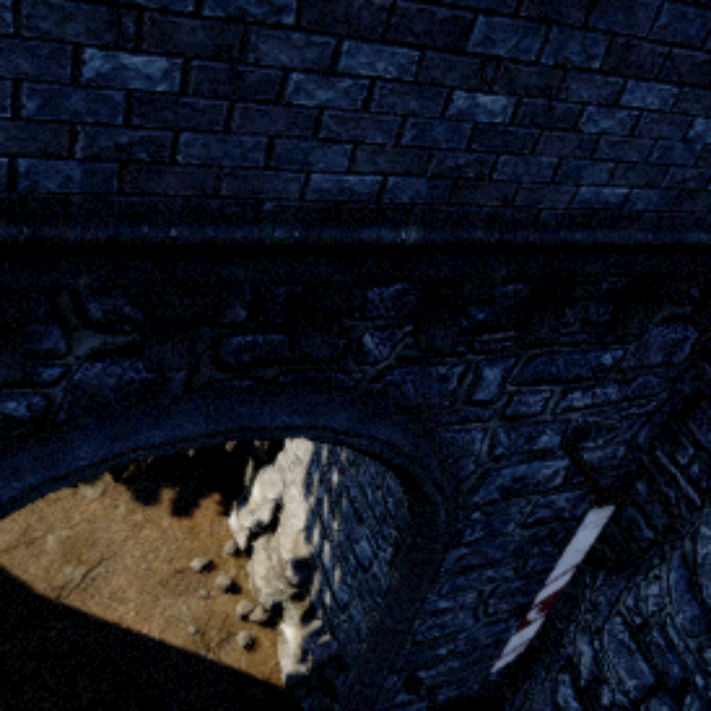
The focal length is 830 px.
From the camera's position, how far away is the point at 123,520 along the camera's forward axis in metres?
13.7

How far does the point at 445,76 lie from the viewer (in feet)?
14.2

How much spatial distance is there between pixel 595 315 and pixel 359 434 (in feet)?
7.63

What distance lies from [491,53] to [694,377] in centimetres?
533

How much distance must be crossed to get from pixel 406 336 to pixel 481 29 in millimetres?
2698

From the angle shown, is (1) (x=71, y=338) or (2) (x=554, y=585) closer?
(1) (x=71, y=338)

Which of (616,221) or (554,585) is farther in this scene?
(554,585)

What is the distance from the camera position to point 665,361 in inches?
316

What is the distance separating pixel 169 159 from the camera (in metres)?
4.13

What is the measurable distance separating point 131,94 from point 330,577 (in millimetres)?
8462

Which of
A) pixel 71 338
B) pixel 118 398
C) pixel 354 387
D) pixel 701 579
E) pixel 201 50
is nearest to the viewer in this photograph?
pixel 201 50

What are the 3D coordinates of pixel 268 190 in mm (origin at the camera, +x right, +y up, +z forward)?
(-440, 894, 4451)

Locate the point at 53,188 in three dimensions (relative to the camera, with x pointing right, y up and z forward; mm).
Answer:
(-1398, 806, 4038)

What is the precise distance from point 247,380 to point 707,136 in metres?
3.63

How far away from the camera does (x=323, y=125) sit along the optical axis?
4.28 m

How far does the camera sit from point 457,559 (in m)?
9.19

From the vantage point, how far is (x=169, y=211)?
434cm

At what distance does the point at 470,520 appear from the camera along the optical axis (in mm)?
8714

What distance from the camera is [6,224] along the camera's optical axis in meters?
4.04

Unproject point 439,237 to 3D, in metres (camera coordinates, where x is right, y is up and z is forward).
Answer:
(0.54, 0.74, 5.02)

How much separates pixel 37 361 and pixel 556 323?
3847 millimetres

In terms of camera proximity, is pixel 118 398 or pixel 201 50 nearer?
pixel 201 50

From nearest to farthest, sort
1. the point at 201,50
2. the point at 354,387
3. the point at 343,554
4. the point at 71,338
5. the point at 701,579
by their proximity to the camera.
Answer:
the point at 201,50
the point at 71,338
the point at 354,387
the point at 701,579
the point at 343,554
